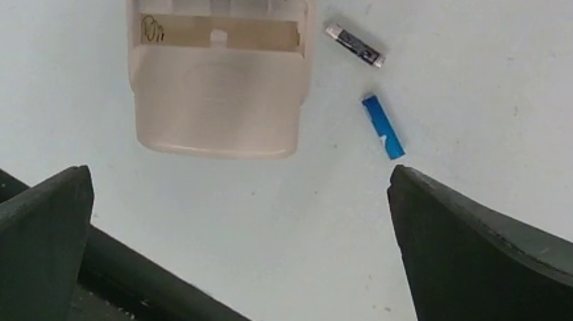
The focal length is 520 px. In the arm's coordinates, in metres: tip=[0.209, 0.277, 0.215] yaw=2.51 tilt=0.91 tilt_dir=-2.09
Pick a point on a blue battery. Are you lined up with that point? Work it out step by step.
Blue battery: at (373, 107)
Going straight down, the gripper lands at: (285, 148)
Error right in the picture ≈ 0.057 m
Error up in the picture ≈ 0.027 m
Picture right, in the arm's axes = (cos(yaw), sin(yaw)) = (cos(2.51), sin(2.51)) = (-0.807, 0.590)
Picture up, in the arm's axes = (-sin(yaw), cos(yaw)) = (-0.590, -0.807)
Move = error right × picture right + error up × picture up = 0.057 × (-0.807, 0.590) + 0.027 × (-0.590, -0.807) = (-0.062, 0.012) m
Target = tip + move = (0.209, 0.277) + (-0.062, 0.012) = (0.147, 0.289) m
Distance to move = √((-0.062)² + 0.012²) = 0.063 m
Lined up (within 0.02 m)? 0.063 ≥ 0.02, so no
